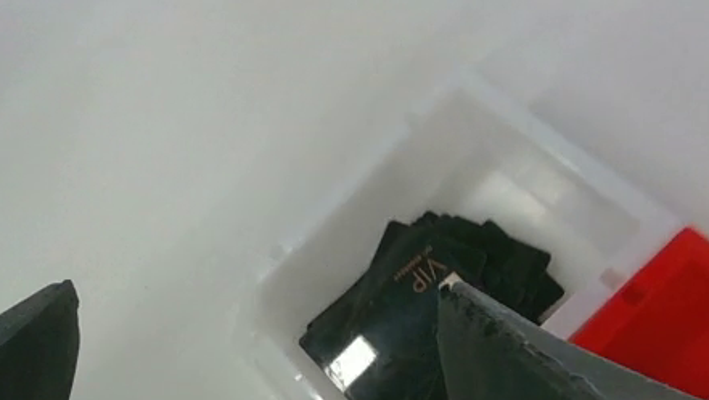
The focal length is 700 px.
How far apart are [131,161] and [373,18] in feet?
0.614

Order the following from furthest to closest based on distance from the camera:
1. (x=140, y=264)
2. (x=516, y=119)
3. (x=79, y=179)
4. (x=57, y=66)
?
(x=57, y=66) → (x=79, y=179) → (x=140, y=264) → (x=516, y=119)

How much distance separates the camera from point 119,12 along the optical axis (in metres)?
0.509

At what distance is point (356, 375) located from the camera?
0.355 meters

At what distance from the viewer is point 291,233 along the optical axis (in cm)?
41.4

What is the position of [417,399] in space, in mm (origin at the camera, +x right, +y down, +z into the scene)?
(30, 98, 345)

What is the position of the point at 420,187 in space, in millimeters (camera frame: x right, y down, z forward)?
(35, -7, 397)

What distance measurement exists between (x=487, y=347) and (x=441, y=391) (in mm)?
234

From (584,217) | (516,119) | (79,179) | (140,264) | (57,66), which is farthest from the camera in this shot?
(57,66)

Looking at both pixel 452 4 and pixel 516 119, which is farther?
pixel 452 4

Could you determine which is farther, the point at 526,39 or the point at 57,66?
the point at 57,66

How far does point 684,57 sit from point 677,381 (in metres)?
0.169

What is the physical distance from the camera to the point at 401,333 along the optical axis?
35.8 cm

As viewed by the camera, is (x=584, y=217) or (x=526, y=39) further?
(x=526, y=39)

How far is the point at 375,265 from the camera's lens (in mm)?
372

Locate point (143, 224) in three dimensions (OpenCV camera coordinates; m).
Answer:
(-0.139, 0.016, 0.444)

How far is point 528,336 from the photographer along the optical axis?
112mm

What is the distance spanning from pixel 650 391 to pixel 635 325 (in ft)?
0.708

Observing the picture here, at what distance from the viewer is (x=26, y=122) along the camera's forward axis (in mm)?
501

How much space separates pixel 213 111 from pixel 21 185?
159mm

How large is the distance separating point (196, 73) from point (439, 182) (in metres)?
0.188

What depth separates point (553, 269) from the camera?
1.199ft

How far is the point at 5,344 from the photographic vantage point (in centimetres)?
10.1
